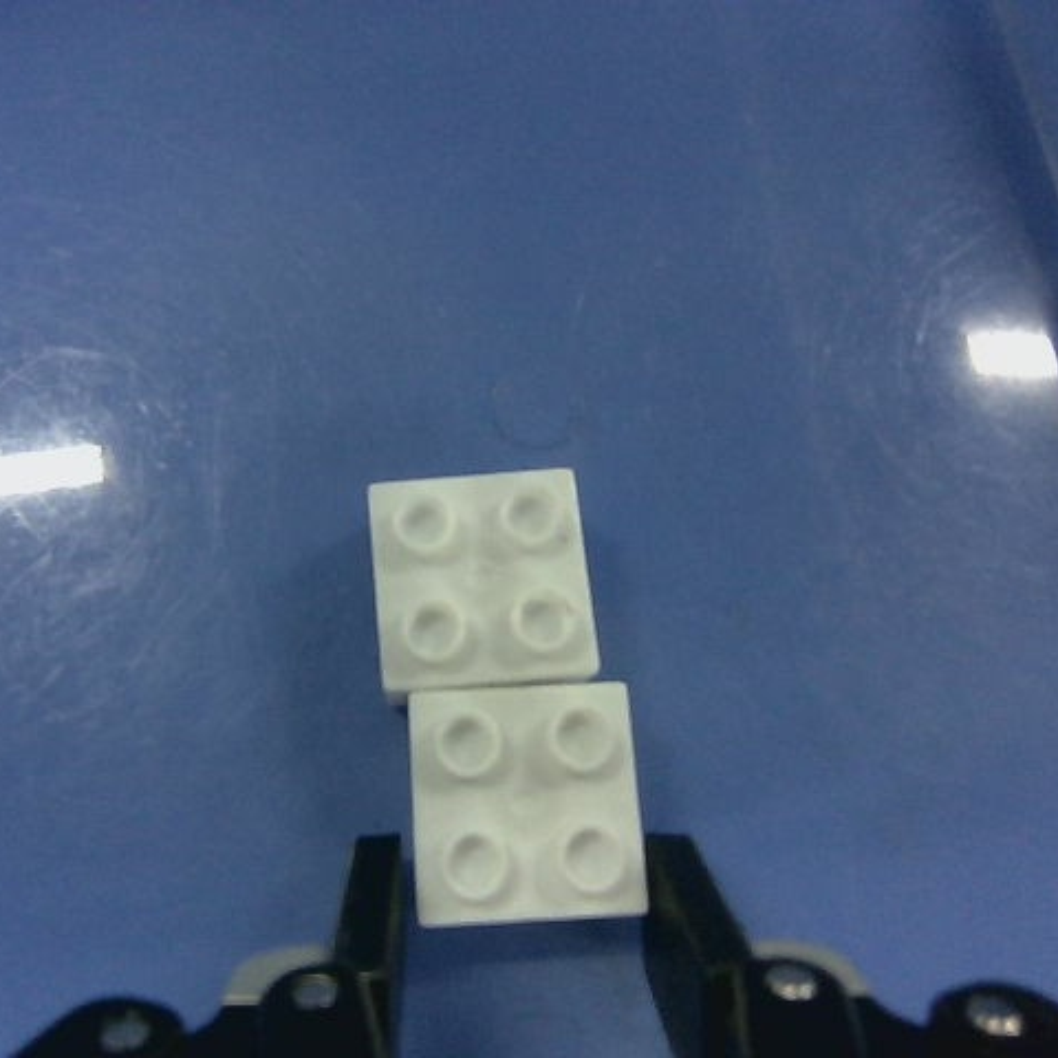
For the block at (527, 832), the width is 1.2 inches.
